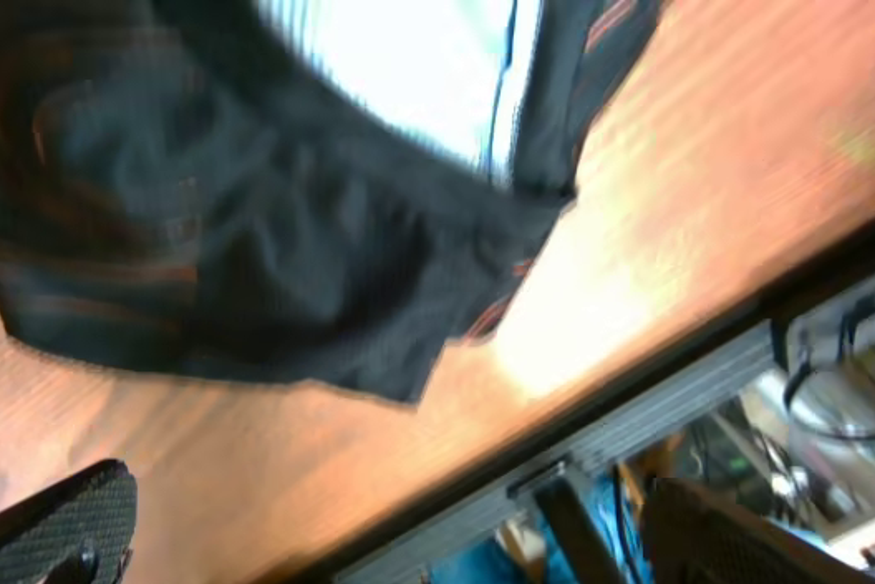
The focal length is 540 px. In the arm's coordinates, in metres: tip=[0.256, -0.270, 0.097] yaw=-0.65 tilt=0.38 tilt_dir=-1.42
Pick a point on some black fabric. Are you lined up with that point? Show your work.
Black fabric: pixel (227, 238)
Where the gripper would land: (300, 198)
Offset right in the picture ~ -0.025 m
Offset up in the picture ~ -0.010 m
Picture right, in the arm's axes = (cos(yaw), sin(yaw)) = (cos(-0.65), sin(-0.65)) = (0.796, -0.605)
Picture up, in the arm's axes = (-sin(yaw), cos(yaw)) = (0.605, 0.796)
Move = offset right * picture right + offset up * picture up = -0.025 * (0.796, -0.605) + (-0.010) * (0.605, 0.796) = (-0.026, 0.007) m
Goal = tip + move = (0.256, -0.270) + (-0.026, 0.007) = (0.230, -0.263) m
Length of the move = sqrt((-0.026)**2 + 0.007**2) = 0.027 m
Lined up (within 0.02 m)? 0.027 >= 0.02, so no
